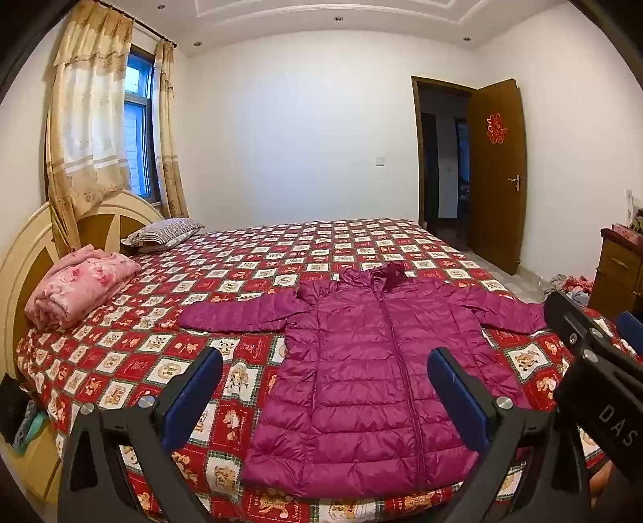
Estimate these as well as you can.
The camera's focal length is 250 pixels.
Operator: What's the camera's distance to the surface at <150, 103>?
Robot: About 1.38 m.
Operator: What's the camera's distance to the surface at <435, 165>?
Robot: About 3.71 m.
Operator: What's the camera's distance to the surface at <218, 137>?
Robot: About 2.13 m.
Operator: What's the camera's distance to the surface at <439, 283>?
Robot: About 0.66 m.
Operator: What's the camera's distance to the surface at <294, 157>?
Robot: About 2.29 m.
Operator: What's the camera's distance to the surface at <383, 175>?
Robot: About 2.39 m.
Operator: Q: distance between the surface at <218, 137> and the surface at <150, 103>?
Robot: Close to 0.88 m.
